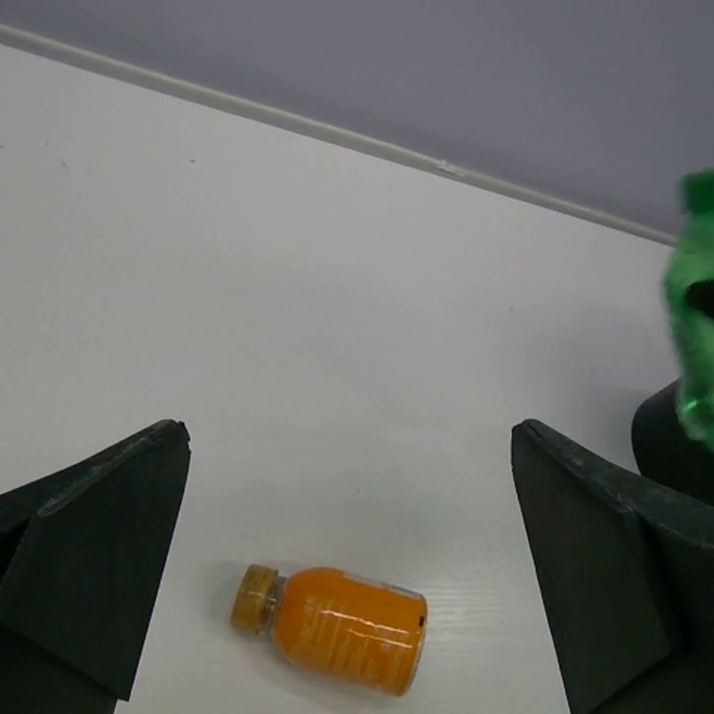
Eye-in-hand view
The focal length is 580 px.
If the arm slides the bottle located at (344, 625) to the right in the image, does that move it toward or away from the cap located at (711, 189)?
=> toward
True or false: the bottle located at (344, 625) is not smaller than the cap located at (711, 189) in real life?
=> true
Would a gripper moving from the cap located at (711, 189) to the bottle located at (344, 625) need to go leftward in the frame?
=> yes
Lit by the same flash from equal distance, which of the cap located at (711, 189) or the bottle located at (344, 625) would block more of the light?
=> the bottle
